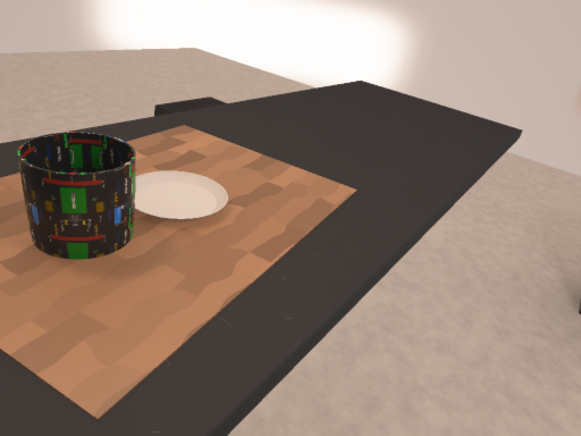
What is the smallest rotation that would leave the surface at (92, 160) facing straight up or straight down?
89°
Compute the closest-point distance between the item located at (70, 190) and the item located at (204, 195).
1.0 cm
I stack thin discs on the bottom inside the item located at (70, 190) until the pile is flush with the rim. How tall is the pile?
9.6 cm
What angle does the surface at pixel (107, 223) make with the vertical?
2°
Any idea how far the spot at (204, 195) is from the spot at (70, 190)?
22.2 cm
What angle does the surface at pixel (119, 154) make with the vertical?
0°
